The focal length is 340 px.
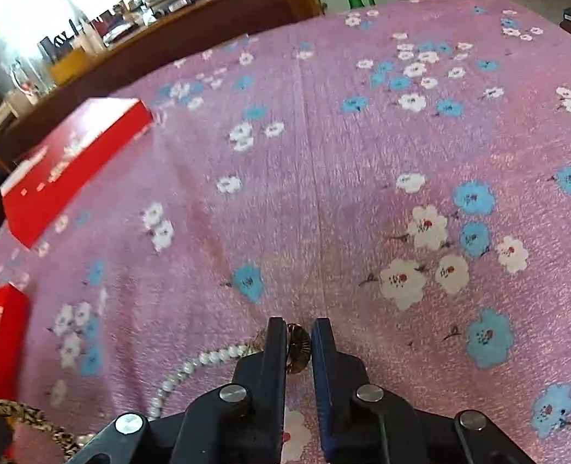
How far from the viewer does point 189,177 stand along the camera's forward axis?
27.7 centimetres

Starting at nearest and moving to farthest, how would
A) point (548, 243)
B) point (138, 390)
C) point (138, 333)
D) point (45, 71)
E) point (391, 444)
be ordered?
point (391, 444) → point (548, 243) → point (138, 390) → point (138, 333) → point (45, 71)

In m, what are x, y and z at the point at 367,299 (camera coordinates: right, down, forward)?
(0.040, 0.033, 0.156)

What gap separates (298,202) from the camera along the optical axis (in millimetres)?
214

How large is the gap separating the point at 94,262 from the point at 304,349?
20.5 cm

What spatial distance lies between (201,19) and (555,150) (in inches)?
25.57

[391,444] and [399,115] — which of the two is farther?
[399,115]

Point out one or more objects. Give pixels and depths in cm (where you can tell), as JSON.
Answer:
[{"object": "pearl bracelet", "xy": [191, 369]}, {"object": "small brown-gold ornament", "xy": [298, 348], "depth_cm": 14.6}, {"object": "tabletop", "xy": [355, 170], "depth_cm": 21.4}, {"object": "open red tray", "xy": [11, 317], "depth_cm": 22.3}, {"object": "closed red box", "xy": [76, 170], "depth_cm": 34.6}]

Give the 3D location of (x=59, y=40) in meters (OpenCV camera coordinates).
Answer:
(-0.617, -0.524, 0.643)

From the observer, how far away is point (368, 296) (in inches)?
6.19

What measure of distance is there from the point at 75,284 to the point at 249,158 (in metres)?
0.185

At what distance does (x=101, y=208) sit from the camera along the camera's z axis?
306 mm

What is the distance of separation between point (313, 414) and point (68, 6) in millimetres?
1110

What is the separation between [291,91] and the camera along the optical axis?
1.033 ft

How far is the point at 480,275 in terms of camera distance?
141mm

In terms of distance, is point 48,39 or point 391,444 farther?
point 48,39

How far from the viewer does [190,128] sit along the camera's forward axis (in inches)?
13.38

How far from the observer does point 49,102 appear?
2.224 feet
